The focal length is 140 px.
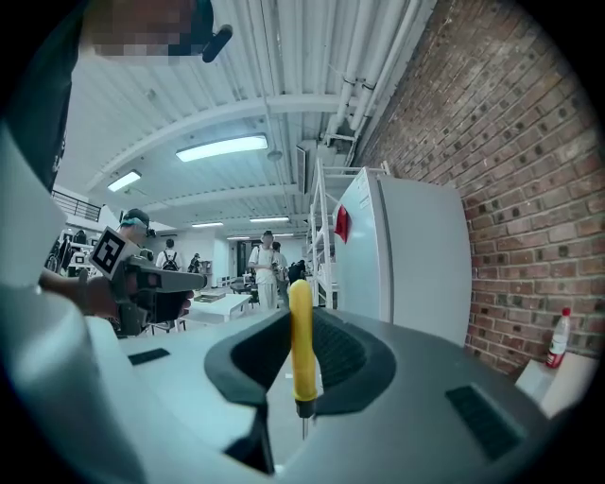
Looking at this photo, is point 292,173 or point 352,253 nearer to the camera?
point 352,253

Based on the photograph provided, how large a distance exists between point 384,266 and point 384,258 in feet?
0.077

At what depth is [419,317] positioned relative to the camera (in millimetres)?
380

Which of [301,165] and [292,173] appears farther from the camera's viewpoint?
[292,173]

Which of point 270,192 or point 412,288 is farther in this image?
point 270,192

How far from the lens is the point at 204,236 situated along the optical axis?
4.351 m

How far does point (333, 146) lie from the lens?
1690 mm

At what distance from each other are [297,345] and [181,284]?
186mm

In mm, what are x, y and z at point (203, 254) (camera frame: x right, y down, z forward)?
(-3436, 479, 4248)

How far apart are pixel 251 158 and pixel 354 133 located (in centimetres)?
187.0

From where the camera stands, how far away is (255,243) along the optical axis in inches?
196.49

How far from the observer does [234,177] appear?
2.856 meters

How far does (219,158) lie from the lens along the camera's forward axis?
220.6 centimetres

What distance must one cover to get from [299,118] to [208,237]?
4543 millimetres

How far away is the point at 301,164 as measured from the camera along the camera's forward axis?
7.007 ft

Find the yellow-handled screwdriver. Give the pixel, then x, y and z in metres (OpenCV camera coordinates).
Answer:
(301, 339), at (-0.003, 0.079, 0.100)

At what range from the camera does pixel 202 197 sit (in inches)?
126.94

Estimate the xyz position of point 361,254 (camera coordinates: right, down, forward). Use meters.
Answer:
(0.223, 0.055, 0.529)
